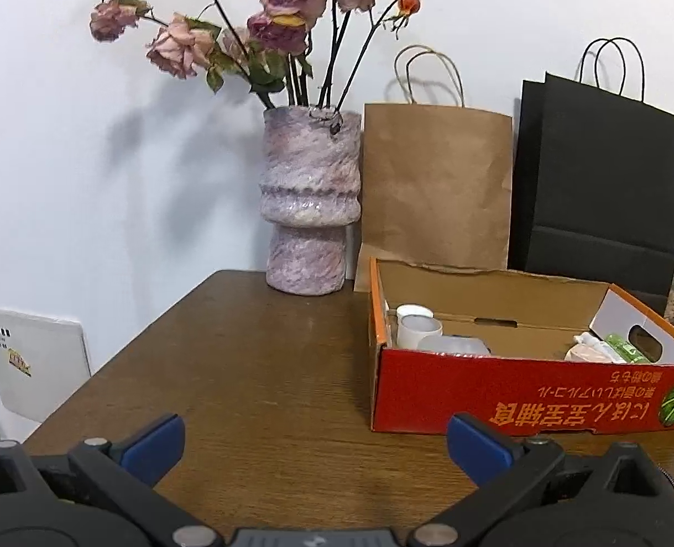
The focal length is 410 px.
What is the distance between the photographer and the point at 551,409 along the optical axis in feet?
0.884

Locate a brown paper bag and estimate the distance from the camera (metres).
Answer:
[435,183], 0.534 metres

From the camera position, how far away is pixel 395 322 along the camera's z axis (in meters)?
0.473

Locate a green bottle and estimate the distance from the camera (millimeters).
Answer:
[622, 346], 377 millimeters

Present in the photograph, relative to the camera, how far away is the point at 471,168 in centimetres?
52.1

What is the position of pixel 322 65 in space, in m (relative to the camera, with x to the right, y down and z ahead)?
(-0.019, -0.314, 0.565)

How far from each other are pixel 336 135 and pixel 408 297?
0.215 metres

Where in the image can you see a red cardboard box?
(540, 388)

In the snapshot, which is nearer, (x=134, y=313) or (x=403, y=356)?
(x=403, y=356)

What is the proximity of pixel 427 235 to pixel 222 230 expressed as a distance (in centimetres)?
33.1

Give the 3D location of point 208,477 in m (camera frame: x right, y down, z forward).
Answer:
(-0.081, 0.128, 0.229)

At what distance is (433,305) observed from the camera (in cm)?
49.5

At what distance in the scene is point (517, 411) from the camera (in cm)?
27.1

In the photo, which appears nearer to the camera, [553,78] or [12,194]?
[553,78]

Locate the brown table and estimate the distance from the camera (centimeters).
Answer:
(263, 377), 34.9 centimeters

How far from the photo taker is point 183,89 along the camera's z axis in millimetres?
601

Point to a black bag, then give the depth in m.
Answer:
[601, 189], 0.457 m

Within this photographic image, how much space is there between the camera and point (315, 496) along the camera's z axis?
0.731ft

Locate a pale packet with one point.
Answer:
[584,352]

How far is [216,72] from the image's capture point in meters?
0.430

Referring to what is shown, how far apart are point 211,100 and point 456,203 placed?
0.409 meters

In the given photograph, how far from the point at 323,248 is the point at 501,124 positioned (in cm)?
30.1

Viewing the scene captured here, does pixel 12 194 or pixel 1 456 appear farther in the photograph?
pixel 12 194
